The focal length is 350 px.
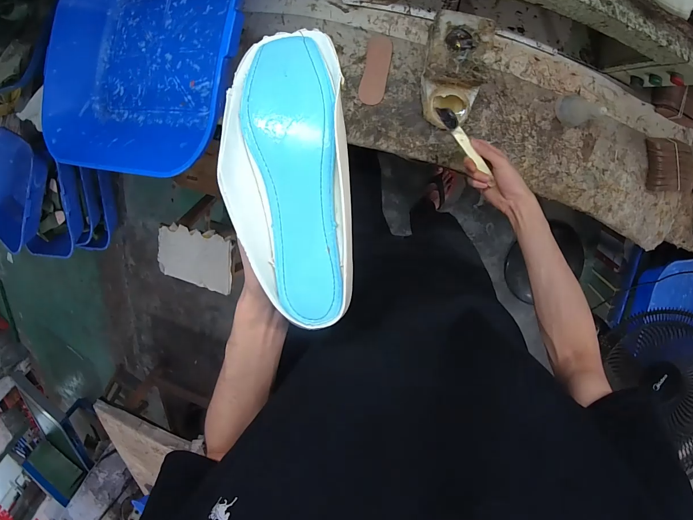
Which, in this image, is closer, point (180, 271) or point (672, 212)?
point (672, 212)

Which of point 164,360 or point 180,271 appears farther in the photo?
point 164,360

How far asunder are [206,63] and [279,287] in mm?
624

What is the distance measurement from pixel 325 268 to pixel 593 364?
0.35m

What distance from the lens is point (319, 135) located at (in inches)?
9.81

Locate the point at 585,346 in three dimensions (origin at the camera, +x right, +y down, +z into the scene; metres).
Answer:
(0.303, 0.118, 0.369)

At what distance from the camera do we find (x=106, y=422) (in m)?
1.37

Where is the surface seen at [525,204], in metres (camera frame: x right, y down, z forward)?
(0.275, -0.084, 0.490)

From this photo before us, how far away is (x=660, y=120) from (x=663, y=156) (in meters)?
0.10

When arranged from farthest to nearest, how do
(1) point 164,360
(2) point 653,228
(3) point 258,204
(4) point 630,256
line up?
(1) point 164,360 > (4) point 630,256 > (2) point 653,228 > (3) point 258,204

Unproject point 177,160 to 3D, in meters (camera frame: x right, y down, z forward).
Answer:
(-0.324, -0.181, 0.592)

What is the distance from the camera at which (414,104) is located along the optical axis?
622 mm

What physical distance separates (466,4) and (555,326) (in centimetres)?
59.0

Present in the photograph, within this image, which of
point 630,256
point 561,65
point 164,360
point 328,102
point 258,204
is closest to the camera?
point 328,102

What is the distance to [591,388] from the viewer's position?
300 mm

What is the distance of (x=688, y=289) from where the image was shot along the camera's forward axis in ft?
3.29

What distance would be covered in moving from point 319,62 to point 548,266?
0.41m

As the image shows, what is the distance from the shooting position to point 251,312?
0.32 metres

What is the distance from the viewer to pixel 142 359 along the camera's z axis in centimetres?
211.2

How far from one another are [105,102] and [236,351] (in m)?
0.83

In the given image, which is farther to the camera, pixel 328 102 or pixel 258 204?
pixel 258 204

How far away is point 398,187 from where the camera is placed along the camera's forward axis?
1.35 metres

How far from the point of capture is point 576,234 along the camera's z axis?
4.343 feet
